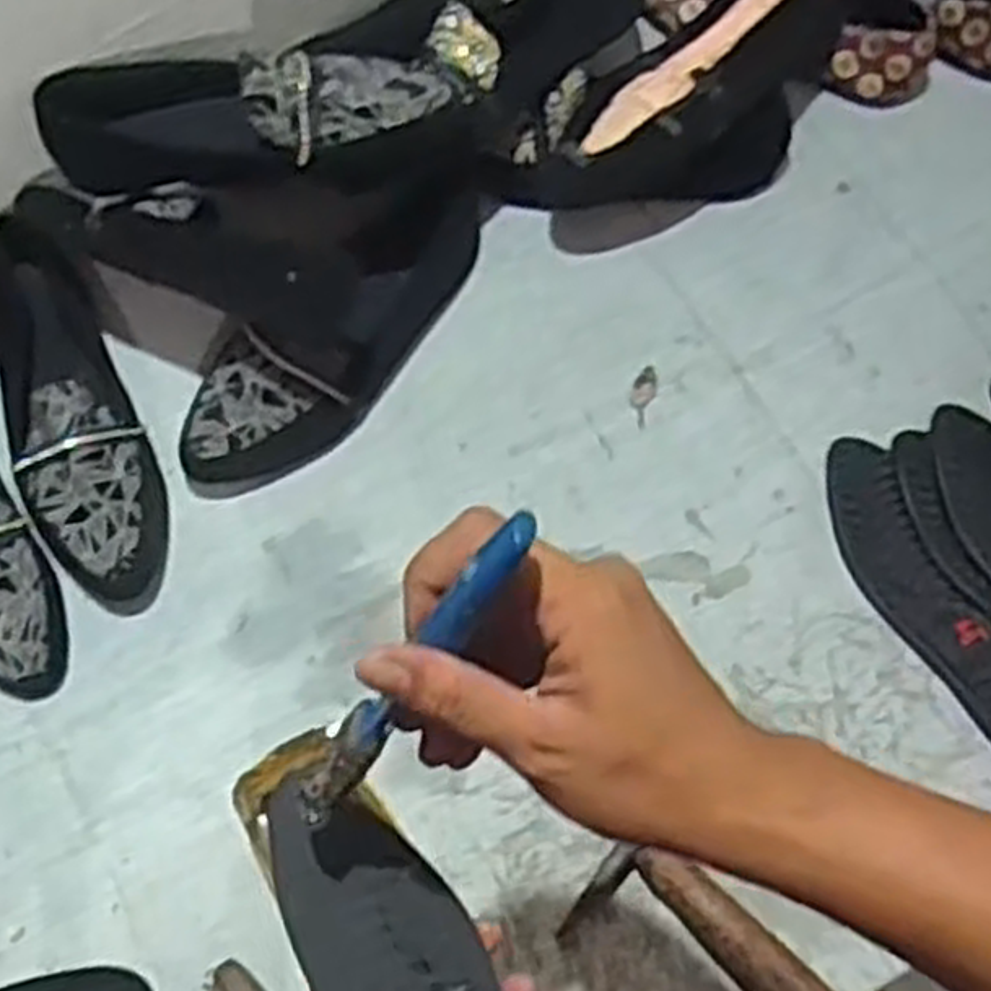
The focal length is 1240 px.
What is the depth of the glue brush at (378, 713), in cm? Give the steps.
Opposite edges: (533, 515), (308, 810)
Real span across the view ≈ 12.1 cm
Span in the image = sqrt((533 - 308)^2 + (810 - 515)^2) = 371 px
Distance = focal length * real span / span in the image = 1240 * 12.1 / 371 = 40.4 cm
